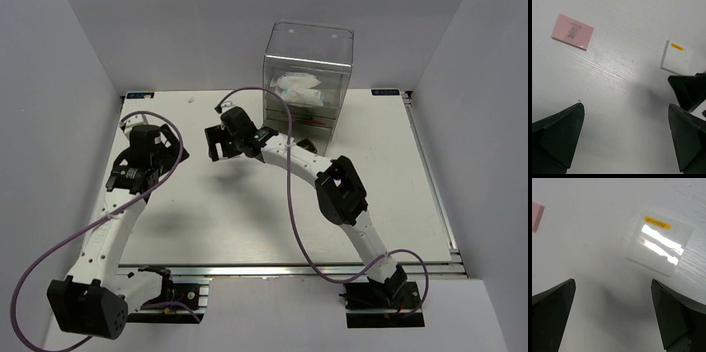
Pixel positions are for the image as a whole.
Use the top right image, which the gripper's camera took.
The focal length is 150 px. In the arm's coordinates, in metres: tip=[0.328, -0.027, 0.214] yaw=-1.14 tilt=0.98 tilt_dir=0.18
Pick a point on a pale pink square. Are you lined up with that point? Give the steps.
Pale pink square: pixel (572, 31)
Where the gripper would land if it went straight down: (597, 101)
Gap right in the picture ~ -0.057 m
Gap up in the picture ~ 0.147 m
Picture right, in the arm's axes = (cos(yaw), sin(yaw)) = (cos(-1.14), sin(-1.14)) = (0.418, -0.909)
Picture up, in the arm's axes = (-sin(yaw), cos(yaw)) = (0.909, 0.418)
Move = gap right * picture right + gap up * picture up = -0.057 * (0.418, -0.909) + 0.147 * (0.909, 0.418) = (0.110, 0.113) m
Goal = tip + move = (0.328, -0.027) + (0.110, 0.113) = (0.438, 0.086) m
Length of the move = sqrt(0.110**2 + 0.113**2) = 0.158 m
Lined up (within 0.02 m)? 0.158 >= 0.02, so no
